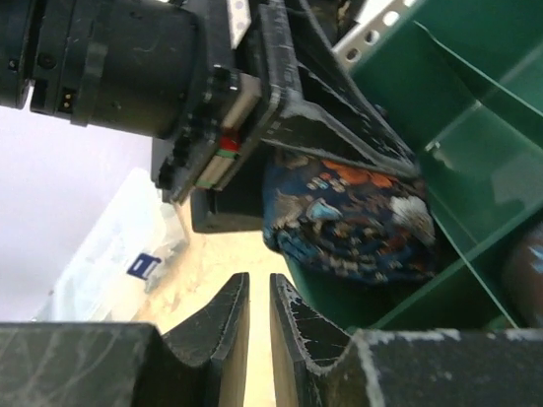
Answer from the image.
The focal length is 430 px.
(1) Find the left/right offset of the green plastic compartment tray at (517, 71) relative to the tips of the gripper. (in centimeters) A rough figure will do. Format: JSON Count right as positive.
Solution: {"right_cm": 16}
(2) How far ahead along the tool axis is the green plastic compartment tray from the TCP? (in centimeters) A rough figure will do. Format: JSON
Solution: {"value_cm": 15}
